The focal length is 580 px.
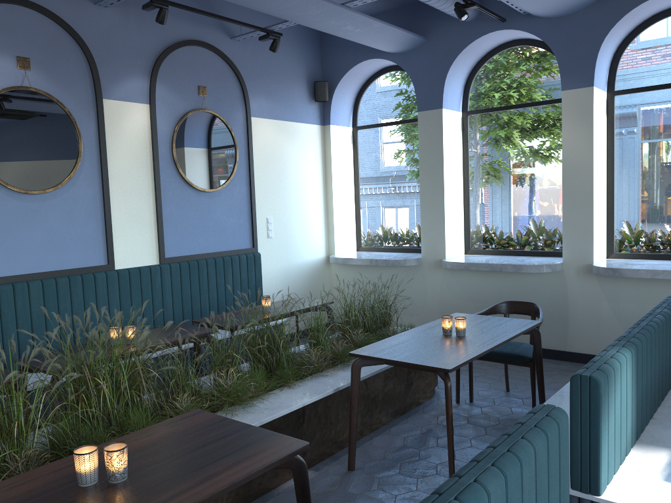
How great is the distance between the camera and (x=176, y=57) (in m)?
5.76

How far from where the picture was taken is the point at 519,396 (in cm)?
488

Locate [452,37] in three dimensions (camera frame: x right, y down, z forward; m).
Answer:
(1.27, -2.33, 6.32)

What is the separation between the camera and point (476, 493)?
1.46 m

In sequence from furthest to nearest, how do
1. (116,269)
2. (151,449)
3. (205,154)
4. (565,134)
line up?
(205,154) → (565,134) → (116,269) → (151,449)

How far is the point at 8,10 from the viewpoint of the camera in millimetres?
4535

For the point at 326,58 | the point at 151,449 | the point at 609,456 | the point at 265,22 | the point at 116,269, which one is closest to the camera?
the point at 151,449

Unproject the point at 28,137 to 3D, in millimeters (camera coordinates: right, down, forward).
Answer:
(-2464, -918, 4665)

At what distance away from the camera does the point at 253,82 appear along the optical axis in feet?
21.6

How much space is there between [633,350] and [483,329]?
4.53 feet

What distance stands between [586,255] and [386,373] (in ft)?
8.50

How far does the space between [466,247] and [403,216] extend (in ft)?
3.16

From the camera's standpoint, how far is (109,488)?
6.42ft

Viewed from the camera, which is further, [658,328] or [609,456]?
[658,328]

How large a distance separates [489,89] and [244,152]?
288 cm

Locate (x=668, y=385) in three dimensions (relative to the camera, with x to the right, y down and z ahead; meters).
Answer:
(2.03, 0.81, 3.53)

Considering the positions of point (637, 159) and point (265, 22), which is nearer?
point (637, 159)

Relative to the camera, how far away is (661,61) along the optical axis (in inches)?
218

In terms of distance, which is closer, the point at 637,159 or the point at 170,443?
the point at 170,443

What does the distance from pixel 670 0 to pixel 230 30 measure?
429 centimetres

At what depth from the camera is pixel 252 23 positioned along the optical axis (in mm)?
6536

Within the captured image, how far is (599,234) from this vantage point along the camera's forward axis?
5.77 metres

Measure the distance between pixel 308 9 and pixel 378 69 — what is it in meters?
2.45
